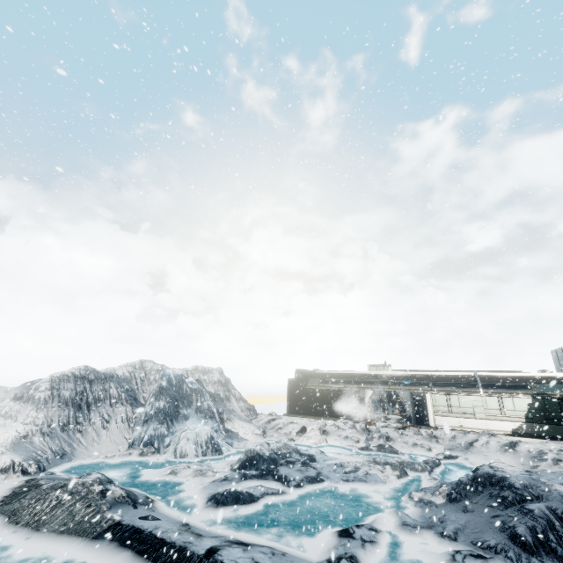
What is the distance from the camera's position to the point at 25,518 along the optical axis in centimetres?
913

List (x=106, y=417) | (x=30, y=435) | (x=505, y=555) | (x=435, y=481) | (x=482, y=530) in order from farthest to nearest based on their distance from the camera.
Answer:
(x=106, y=417)
(x=30, y=435)
(x=435, y=481)
(x=482, y=530)
(x=505, y=555)

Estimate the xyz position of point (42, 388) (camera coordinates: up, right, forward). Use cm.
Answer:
(-684, -1529, 1802)

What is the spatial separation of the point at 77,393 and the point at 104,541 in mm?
14320

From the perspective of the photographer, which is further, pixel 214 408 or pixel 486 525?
pixel 214 408

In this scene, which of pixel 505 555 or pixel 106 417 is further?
pixel 106 417

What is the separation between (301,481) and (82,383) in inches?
660

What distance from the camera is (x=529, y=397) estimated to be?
70.5 feet

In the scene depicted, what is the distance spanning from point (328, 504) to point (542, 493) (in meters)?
7.50

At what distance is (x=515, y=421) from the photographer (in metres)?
21.5

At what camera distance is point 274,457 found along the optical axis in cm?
1473

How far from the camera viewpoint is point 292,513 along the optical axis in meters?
11.0

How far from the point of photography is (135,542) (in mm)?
8055

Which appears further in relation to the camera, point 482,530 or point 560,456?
point 560,456

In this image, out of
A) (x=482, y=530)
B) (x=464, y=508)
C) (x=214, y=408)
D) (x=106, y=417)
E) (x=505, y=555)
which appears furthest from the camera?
(x=214, y=408)

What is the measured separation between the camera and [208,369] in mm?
29766

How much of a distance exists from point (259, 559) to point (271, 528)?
117 inches

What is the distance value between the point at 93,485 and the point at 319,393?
22.3 m

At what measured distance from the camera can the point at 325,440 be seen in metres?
21.7

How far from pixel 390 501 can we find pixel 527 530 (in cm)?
484

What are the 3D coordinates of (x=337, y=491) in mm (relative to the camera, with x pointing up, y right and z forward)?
(-9567, 2547, 12836)

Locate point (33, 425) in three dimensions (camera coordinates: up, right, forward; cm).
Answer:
(-828, -1425, 1620)

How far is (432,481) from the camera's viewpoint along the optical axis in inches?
543
